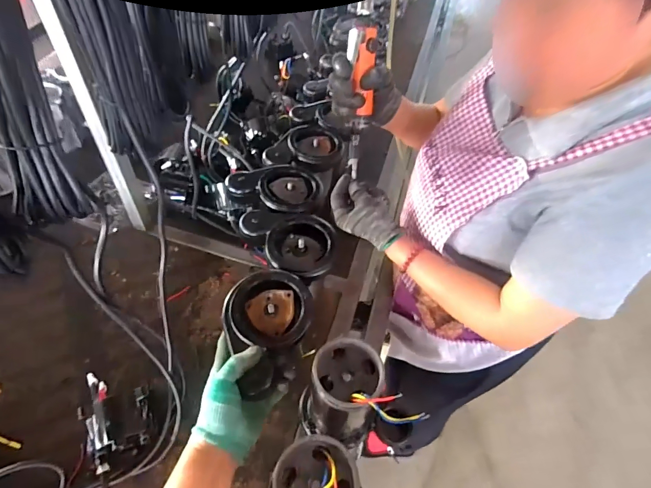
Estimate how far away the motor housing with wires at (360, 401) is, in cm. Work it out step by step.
Edges: (338, 337), (409, 426)
True span across the line of sight ≈ 16.4 cm
Span in the image = √((409 - 338)² + (426 - 337)²) = 114 px
Focal length ≈ 380 px
Depth = focal length · true span / span in the image = 380 · 16.4 / 114 = 54.7 cm
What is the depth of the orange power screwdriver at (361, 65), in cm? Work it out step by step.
Edges: (363, 26), (356, 177)
True span across the line of sight ≈ 22.8 cm
Span in the image = √((363 - 356)² + (177 - 26)²) = 151 px
Depth = focal length · true span / span in the image = 380 · 22.8 / 151 = 57.4 cm
